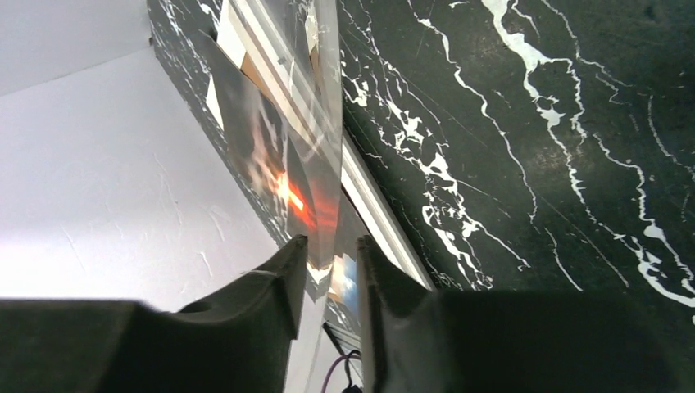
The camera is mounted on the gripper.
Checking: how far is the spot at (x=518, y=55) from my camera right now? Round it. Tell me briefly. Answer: Its depth is about 17 centimetres.
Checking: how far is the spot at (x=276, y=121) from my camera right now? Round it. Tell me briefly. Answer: Its depth is about 42 centimetres.
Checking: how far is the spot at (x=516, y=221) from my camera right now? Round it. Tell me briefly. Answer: Its depth is about 22 centimetres.
